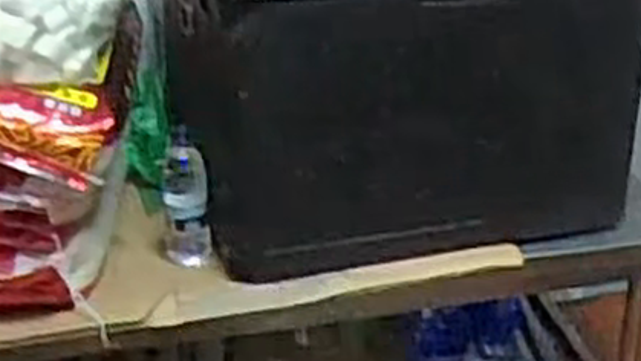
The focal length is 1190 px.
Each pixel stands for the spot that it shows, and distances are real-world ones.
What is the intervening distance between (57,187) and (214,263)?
0.27 metres

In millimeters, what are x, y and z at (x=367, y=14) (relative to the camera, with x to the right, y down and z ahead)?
(68, -236, 1688)

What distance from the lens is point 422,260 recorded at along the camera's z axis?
69.27 inches

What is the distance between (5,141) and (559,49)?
33.30 inches

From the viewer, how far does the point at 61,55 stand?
1.64 metres

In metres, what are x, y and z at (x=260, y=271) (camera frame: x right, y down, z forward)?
(-0.087, 0.133, 1.754)

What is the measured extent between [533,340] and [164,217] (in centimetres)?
67.7

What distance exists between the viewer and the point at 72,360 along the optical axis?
5.683 ft

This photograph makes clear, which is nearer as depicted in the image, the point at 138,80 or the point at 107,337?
the point at 107,337

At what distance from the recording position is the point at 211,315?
5.654 feet

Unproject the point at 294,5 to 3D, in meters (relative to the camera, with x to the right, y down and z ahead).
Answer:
(-0.035, -0.240, 1.636)

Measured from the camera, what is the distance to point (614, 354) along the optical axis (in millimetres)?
2112

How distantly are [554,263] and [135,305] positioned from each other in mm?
619

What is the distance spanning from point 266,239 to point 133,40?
530 millimetres

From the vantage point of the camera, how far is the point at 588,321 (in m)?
2.22

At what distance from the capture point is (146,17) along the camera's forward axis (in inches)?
82.16

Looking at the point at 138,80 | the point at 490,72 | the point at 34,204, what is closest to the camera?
the point at 34,204

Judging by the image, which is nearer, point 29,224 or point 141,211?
point 29,224

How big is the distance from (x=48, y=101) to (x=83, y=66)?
0.08 m

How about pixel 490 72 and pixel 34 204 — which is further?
pixel 490 72

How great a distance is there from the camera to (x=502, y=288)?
1.81 meters

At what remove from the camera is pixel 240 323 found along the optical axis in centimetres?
174.8

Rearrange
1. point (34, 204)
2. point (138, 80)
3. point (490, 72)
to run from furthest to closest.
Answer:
point (138, 80) > point (490, 72) > point (34, 204)
